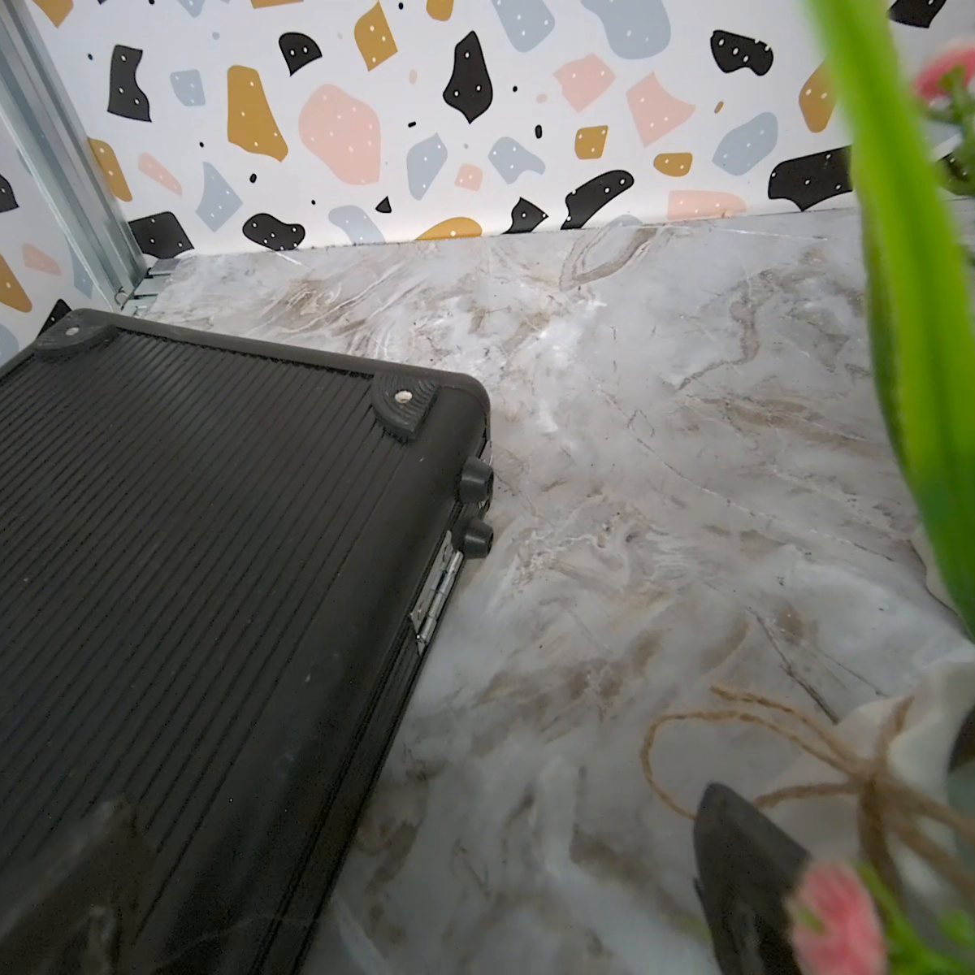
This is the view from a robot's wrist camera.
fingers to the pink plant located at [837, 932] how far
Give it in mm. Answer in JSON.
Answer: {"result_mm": 58}
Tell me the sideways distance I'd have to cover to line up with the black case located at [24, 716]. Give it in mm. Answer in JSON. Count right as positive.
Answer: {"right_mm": -96}
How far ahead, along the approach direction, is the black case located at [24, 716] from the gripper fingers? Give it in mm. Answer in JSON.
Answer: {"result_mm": 35}
